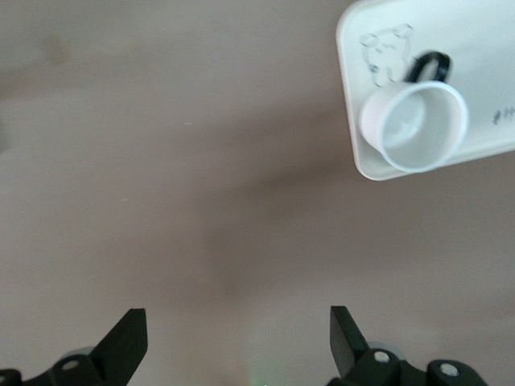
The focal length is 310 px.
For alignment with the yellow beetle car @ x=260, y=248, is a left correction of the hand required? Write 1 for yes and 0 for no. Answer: not visible
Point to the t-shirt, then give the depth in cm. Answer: t-shirt not visible
What's the approach distance from the fingertips to the cup? Answer: 26.0 centimetres
At which pixel can you see the tray, and how far away, in cm? Answer: x=483, y=48, 37.6 centimetres
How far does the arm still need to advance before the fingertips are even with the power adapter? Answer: power adapter not visible
